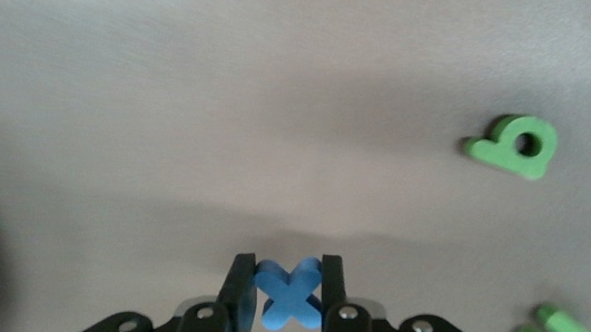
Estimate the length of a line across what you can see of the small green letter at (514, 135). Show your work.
Physical span ≈ 2.3 cm
Edges: (503, 168), (522, 116)
Span in the image = sqrt((522 - 503)^2 + (168 - 116)^2) = 55 px
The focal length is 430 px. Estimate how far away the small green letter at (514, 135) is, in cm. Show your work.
Distance = focal length * physical span / span in the image = 430 * 2.3 / 55 = 18.0 cm
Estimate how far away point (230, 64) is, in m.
0.178
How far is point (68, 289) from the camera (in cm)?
19.6
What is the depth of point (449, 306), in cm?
19.6
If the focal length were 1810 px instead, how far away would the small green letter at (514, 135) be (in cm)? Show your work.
Distance = focal length * physical span / span in the image = 1810 * 2.3 / 55 = 75.7 cm
